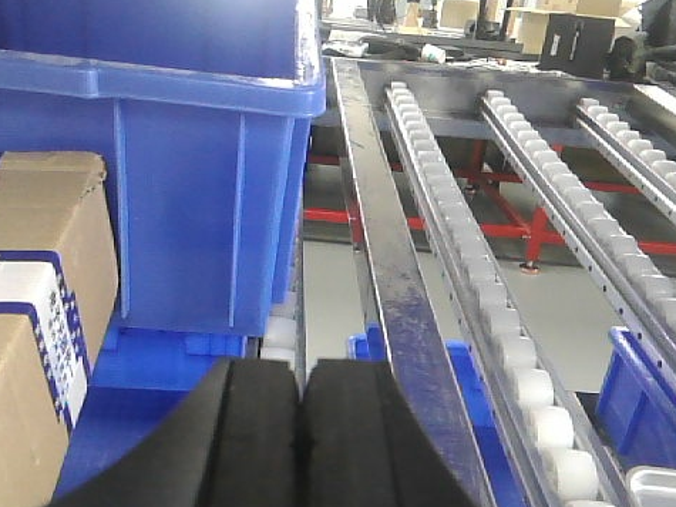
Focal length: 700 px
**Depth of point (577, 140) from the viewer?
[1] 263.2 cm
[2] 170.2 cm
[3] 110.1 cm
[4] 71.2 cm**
3

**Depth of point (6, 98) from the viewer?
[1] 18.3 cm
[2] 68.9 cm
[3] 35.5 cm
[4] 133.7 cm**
3

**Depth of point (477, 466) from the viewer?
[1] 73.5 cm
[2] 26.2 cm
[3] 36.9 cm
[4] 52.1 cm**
3

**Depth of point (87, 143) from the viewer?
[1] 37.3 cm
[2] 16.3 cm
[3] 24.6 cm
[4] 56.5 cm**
1

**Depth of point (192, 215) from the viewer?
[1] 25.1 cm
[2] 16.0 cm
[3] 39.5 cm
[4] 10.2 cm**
3

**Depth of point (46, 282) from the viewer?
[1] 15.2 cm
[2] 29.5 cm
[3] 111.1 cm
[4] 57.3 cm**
2

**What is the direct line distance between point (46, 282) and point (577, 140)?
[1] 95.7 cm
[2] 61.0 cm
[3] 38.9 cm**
1

